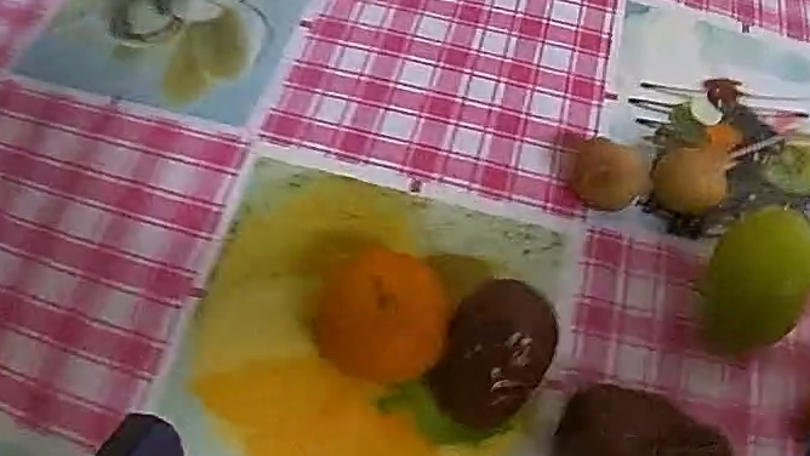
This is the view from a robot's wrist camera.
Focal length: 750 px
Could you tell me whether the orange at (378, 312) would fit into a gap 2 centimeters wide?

nope

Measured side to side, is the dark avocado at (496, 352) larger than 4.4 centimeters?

nope

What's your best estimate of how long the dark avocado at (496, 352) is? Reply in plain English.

It's 4.6 centimeters long.

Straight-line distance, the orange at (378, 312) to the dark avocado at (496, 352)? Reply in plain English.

My estimate is 3.4 centimeters.

